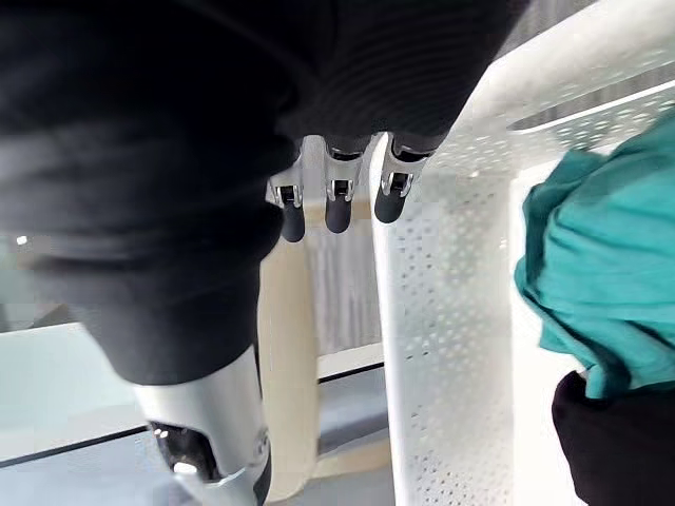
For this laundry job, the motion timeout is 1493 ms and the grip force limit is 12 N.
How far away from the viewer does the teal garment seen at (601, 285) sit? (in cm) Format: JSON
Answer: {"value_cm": 20.9}
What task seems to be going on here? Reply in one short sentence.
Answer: You seem to be handling cloth items in a white basket.
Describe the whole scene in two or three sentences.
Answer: Your black-covered hand, with silver and black fingers, reaches in from the top and left of the view. On the right is a white perforated basket holding teal fabric and black fabric. A pale wooden-looking piece and a grey surface can be seen between your hand and the basket.
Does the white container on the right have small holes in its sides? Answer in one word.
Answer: Yes
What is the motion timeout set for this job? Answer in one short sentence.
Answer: The motion timeout is 1493 ms.
